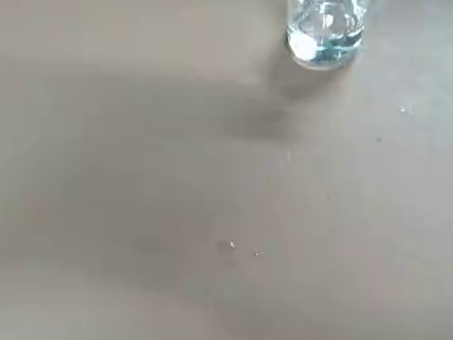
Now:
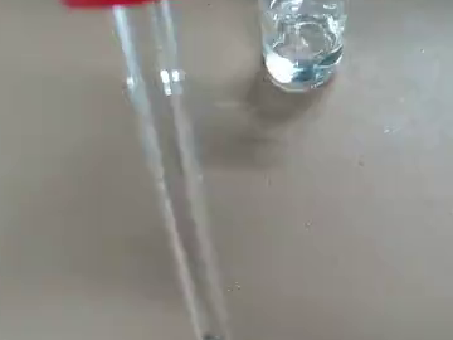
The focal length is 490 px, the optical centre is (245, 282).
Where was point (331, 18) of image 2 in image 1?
[355, 0]
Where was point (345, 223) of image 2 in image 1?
[361, 199]
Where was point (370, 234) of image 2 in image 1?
[385, 211]
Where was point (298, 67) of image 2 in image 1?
[320, 45]
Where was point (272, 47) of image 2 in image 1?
[296, 24]
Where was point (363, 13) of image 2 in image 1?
out of view
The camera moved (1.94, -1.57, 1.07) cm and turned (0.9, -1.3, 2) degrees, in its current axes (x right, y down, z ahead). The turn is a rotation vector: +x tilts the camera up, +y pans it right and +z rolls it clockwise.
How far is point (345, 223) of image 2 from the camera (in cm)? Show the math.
Same point in image 1: (361, 199)
Lens distortion: small
Without the rotation = (361, 199) rotated by (-0.9, 1.3, -2) degrees = (370, 202)
Shift in x = 370 - 345 = 25 px
Pixels from centre = 370 - 245 = 125 px
Depth = (focal length * move right - pixels from centre * move ahead) / shift = (490 * 1.94 - 125 * 1.07) / 25 = (950.6 - 133.75) / 25 = 816.85 / 25 = 32.7 cm
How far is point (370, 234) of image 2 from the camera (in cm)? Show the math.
Same point in image 1: (385, 211)
Lens distortion: small
Without the rotation = (385, 211) rotated by (-0.9, 1.3, -2) degrees = (394, 213)
Shift in x = 394 - 370 = 24 px
Pixels from centre = 394 - 245 = 149 px
Depth = (focal length * move right - pixels from centre * move ahead) / shift = (490 * 1.94 - 149 * 1.07) / 24 = (950.6 - 159.43) / 24 = 791.17 / 24 = 33.0 cm
